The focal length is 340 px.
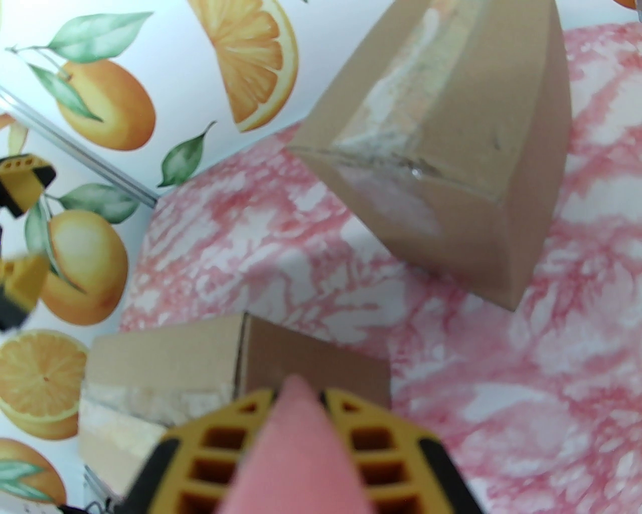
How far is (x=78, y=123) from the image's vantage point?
60.6 centimetres

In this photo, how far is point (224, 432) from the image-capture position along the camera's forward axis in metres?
0.065

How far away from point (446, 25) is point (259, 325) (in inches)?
7.93

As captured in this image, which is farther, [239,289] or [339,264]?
[239,289]

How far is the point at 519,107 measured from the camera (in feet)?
0.352

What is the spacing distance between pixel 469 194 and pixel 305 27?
0.409 meters

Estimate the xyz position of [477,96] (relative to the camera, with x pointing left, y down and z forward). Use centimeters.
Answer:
(-7.8, -6.4, 12.1)

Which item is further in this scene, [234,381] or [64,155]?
[64,155]

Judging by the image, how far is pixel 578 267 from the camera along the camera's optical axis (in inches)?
7.42

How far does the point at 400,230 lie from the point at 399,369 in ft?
0.409

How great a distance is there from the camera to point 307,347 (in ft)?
0.582

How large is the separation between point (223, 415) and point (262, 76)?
0.522 metres

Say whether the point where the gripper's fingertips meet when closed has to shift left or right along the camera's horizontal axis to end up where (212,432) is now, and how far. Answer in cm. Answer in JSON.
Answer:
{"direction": "left", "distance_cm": 2.2}

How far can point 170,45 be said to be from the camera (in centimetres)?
43.8

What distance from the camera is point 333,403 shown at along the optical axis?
0.078 meters

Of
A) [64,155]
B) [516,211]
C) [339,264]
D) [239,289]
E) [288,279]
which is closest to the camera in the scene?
[516,211]

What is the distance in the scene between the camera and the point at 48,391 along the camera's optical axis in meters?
0.514

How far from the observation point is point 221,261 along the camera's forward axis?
1.587 feet

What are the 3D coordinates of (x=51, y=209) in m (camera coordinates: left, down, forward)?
(0.595, -0.077, 0.618)

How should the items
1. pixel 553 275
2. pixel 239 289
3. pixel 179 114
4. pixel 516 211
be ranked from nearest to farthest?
pixel 516 211 → pixel 553 275 → pixel 239 289 → pixel 179 114

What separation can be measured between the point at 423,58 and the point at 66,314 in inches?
31.85

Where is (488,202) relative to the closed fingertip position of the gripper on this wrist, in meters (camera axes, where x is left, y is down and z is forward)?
(-0.067, -0.063, 0.018)

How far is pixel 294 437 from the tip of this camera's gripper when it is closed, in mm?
28

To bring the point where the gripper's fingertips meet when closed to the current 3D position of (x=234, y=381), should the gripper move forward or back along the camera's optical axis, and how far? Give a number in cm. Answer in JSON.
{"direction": "forward", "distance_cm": 4.7}

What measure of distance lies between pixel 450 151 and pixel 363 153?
4.1cm

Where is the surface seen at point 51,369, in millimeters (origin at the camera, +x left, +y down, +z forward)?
(566, 291, 539)

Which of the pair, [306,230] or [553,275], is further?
[306,230]
